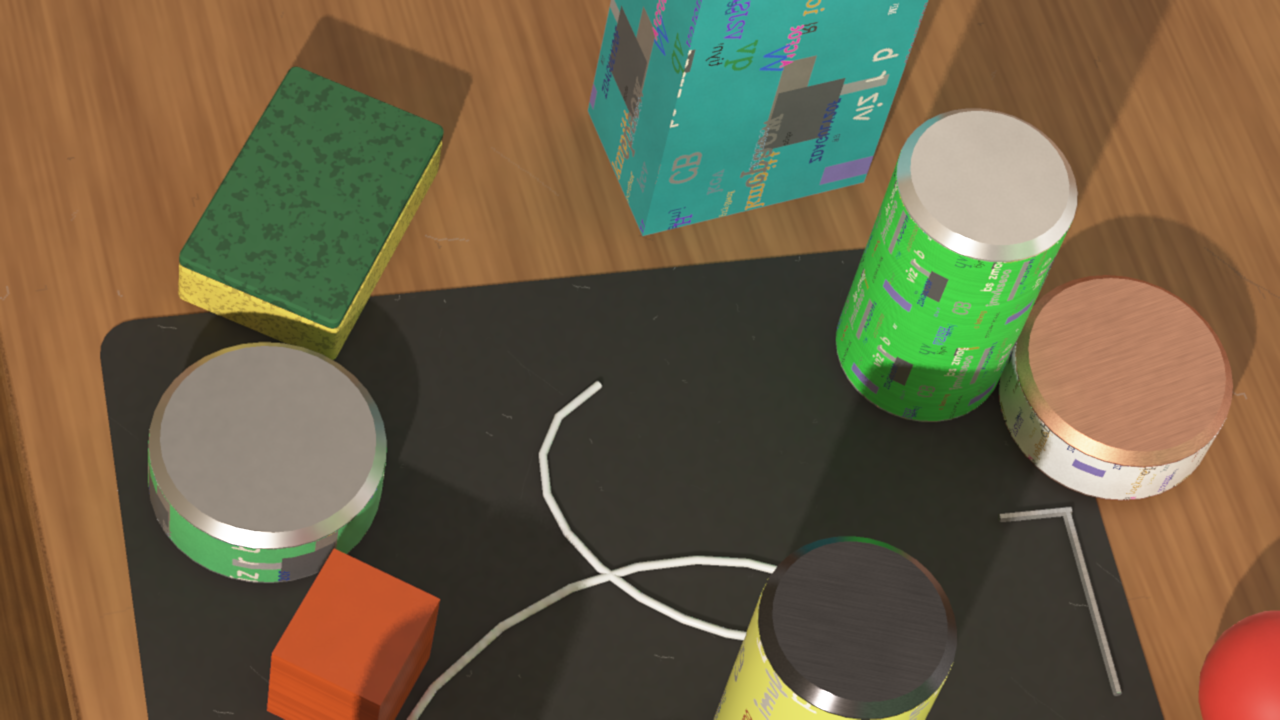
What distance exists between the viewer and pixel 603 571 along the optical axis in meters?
1.132

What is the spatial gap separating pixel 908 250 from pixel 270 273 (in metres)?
0.237

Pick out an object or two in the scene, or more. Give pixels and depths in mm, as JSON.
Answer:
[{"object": "block", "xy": [352, 646], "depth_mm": 1054}, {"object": "can", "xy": [1115, 387], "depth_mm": 1166}]

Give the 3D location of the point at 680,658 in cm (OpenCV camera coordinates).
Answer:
(1.5, 10.9, 112.1)

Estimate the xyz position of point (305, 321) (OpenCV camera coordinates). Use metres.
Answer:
(-0.124, -0.014, 1.147)

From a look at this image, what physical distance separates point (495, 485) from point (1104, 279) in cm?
25.0

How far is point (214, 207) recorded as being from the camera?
115.9 cm

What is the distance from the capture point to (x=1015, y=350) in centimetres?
117.5

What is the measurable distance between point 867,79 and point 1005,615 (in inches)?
8.26

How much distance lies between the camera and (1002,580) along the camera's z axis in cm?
115.7

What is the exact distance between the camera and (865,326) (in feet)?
3.800

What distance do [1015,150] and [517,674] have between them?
0.853 ft

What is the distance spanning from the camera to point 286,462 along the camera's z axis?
1.101 meters

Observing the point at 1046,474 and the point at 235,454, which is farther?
the point at 1046,474

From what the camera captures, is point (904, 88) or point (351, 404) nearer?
point (351, 404)

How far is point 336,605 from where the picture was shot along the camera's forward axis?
1.062 m

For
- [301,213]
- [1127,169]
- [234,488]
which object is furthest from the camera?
[1127,169]

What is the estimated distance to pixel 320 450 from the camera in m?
1.105
